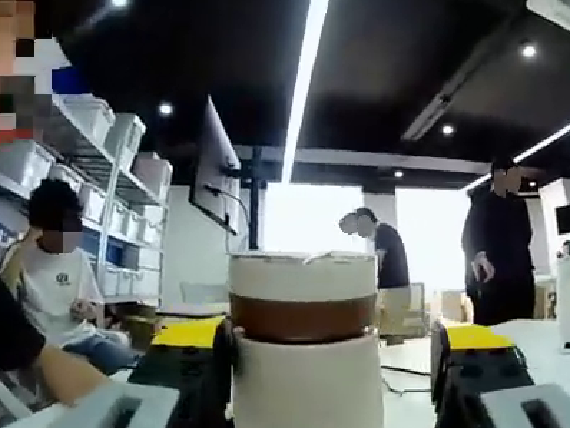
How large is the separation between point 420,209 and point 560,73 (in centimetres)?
329.4

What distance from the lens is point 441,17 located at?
1.800 metres

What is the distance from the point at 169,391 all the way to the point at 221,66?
9.954ft

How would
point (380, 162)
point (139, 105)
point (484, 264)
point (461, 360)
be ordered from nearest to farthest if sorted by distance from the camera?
1. point (461, 360)
2. point (484, 264)
3. point (139, 105)
4. point (380, 162)

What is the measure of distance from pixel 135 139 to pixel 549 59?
403.4 centimetres

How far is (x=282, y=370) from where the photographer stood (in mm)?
99

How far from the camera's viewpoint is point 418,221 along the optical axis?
4774mm

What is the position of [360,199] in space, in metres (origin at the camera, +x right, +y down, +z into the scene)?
(1.262, -0.237, 4.976)

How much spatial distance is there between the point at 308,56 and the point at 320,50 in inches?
21.77

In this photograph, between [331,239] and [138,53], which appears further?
[331,239]

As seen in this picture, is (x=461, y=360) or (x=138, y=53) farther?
(x=138, y=53)

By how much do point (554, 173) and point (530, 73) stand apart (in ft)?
10.078

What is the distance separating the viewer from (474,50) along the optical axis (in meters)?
2.042

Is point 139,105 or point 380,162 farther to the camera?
point 380,162

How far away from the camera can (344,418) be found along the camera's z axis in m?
0.094

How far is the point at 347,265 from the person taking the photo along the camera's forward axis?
103mm

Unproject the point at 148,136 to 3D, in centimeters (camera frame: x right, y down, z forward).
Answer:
(-203.1, -107.5, 400.7)

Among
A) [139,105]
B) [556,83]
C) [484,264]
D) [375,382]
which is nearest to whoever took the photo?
[375,382]

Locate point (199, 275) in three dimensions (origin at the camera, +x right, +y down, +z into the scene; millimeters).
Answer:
(-1220, 880, 4131)

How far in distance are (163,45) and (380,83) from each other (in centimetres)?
219.2

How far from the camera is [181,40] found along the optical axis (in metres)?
2.323

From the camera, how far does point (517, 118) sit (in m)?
2.818

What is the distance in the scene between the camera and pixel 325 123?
3.598 meters
